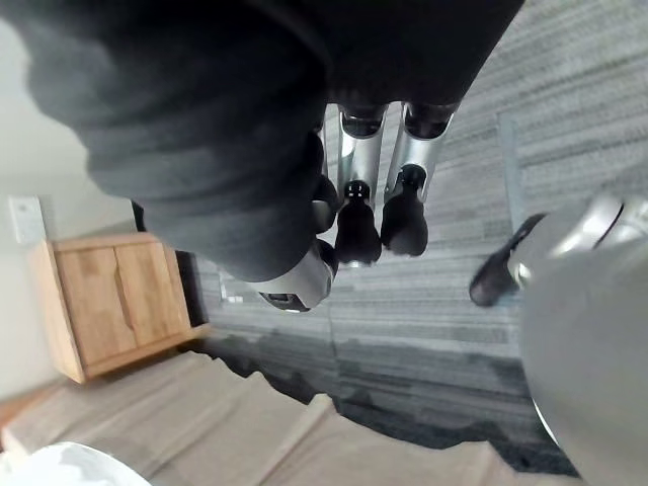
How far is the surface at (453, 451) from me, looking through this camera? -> roughly 503 millimetres
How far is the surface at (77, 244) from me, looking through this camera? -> roughly 935 millimetres
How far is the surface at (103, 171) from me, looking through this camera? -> roughly 60 millimetres
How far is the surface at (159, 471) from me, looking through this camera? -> roughly 478 millimetres
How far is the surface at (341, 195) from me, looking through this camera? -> roughly 131 millimetres
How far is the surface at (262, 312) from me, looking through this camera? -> roughly 1042 millimetres
